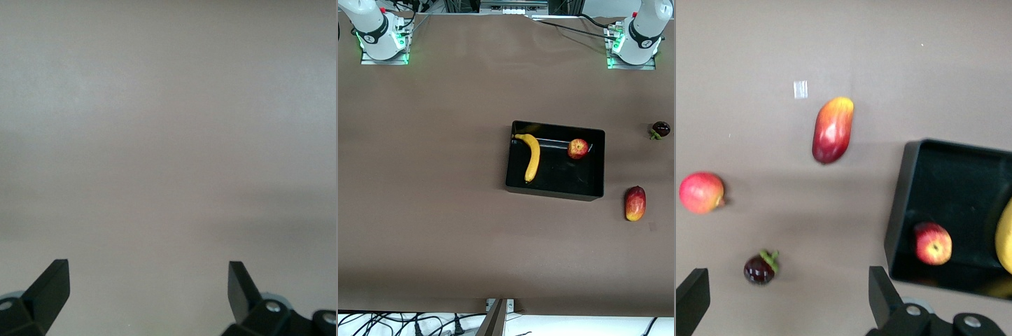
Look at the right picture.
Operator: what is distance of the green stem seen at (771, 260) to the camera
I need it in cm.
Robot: 53.3 cm.
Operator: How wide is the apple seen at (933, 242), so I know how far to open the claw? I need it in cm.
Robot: 6.6 cm.
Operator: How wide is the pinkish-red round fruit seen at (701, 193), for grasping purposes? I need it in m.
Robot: 0.079 m.
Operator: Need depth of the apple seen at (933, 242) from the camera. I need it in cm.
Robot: 47.7 cm.
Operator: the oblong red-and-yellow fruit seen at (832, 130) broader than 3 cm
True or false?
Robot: True.
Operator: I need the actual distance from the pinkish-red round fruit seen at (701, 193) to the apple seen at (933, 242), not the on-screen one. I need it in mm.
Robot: 421 mm.
